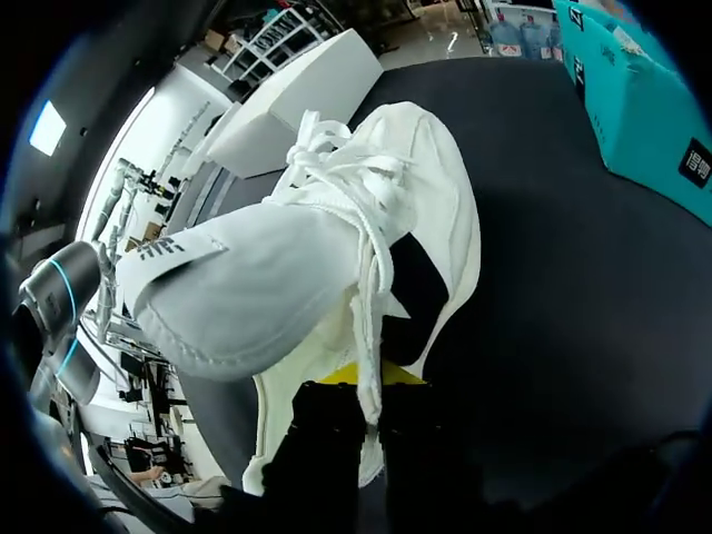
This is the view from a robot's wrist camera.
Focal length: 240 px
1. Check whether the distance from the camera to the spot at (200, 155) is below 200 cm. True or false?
true
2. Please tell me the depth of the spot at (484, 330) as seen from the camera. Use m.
0.173 m
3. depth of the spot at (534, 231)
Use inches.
6.8 in
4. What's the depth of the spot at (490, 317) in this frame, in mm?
174 mm
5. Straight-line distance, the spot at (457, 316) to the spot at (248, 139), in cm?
43.6 cm
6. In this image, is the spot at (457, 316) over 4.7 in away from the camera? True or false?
true
